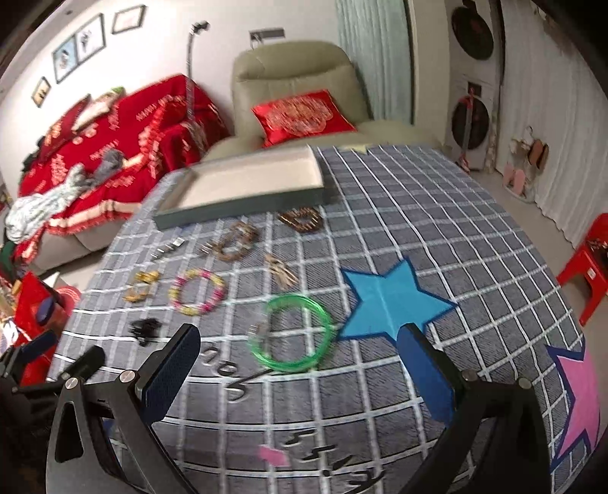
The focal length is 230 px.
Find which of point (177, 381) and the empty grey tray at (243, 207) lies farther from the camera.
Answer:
empty grey tray at (243, 207)
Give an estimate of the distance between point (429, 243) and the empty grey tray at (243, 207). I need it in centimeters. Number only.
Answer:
26.7
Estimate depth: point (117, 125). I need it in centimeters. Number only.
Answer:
110.1
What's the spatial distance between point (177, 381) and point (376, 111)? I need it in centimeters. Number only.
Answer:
151.0
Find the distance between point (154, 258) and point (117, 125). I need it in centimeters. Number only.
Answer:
165.5
